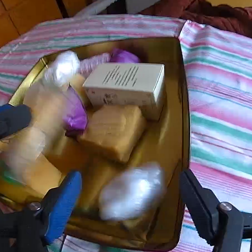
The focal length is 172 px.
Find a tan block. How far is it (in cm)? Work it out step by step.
Position in the image: (113, 131)
Endpoints: (101, 152), (125, 105)
Span in pixels = sqrt((125 - 101)^2 + (152 - 105)^2) = 53 px
True span: about 5.9 cm
Depth = focal length * true span / span in pixels = 172 * 5.9 / 53 = 19.1 cm
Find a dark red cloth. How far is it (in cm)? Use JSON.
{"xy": [230, 14], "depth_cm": 37.4}
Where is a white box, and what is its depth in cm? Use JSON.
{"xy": [128, 86], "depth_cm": 19.1}
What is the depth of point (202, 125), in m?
0.205
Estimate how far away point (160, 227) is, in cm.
15.1
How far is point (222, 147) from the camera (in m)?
0.185
